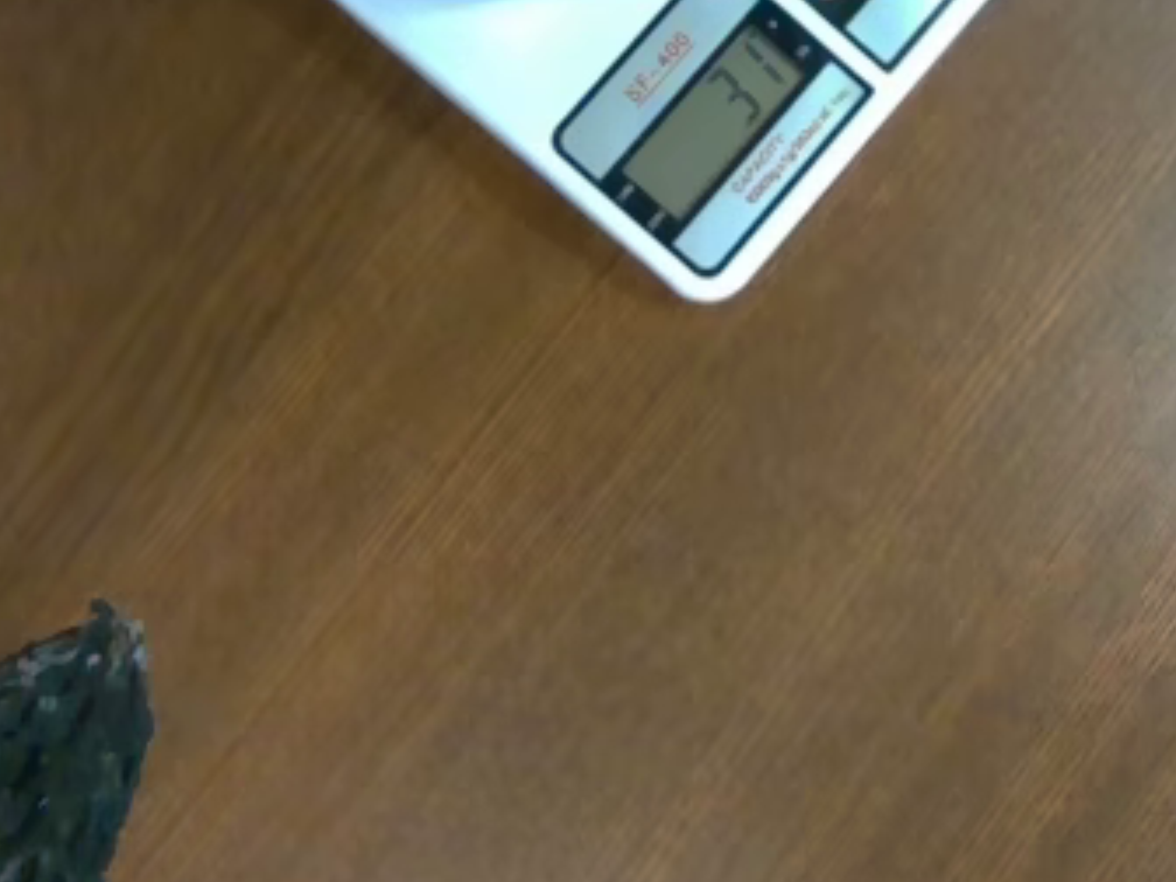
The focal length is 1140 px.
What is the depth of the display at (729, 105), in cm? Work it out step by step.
Physical span ~ 5.1 cm
Opposite edges: (652, 194), (778, 49)
Apparent span = sqrt((778 - 652)**2 + (194 - 49)**2) = 192 px
Depth = focal length * physical span / apparent span = 1140 * 5.1 / 192 = 30.3 cm
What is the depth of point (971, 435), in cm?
30.6
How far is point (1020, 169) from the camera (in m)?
0.32
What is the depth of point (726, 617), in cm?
29.9
